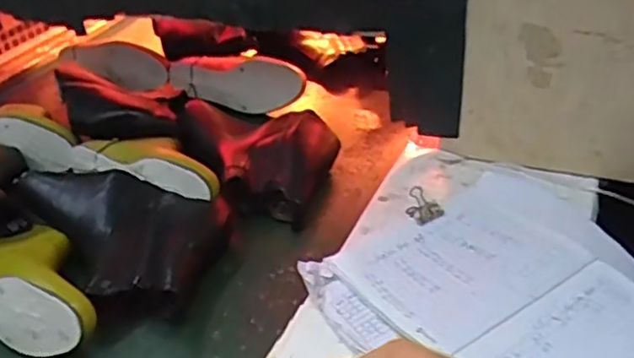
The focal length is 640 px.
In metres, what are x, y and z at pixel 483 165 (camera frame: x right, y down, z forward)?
(0.200, -0.017, 0.769)

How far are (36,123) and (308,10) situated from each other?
41.5 centimetres

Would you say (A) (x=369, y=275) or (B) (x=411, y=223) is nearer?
(A) (x=369, y=275)

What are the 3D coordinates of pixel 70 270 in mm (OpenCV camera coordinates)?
(-262, 97, 679)

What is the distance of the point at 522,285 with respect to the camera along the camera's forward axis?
0.585m

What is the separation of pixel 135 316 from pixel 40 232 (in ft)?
0.611

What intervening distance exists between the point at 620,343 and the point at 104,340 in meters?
0.474

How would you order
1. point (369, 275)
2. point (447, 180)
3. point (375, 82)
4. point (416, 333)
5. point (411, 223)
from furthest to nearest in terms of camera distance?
point (375, 82), point (447, 180), point (411, 223), point (369, 275), point (416, 333)

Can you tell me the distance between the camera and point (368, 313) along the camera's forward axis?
22.88 inches

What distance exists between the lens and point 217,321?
2.082 feet

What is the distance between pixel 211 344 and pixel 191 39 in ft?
2.182

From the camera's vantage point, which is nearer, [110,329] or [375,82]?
[110,329]

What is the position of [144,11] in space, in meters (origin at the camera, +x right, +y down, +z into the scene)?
(-0.240, -0.233, 0.893)

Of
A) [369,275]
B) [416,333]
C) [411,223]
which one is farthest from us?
[411,223]

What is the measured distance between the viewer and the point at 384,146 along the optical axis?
876mm

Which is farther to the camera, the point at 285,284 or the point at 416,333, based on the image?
the point at 285,284

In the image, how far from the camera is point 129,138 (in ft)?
2.870

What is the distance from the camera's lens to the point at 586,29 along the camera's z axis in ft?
2.125

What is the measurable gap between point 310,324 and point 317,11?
38.7 centimetres

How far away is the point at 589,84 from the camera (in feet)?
2.345

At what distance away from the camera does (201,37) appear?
3.647 feet

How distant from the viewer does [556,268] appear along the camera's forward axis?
59.7cm

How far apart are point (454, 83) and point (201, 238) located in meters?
0.347
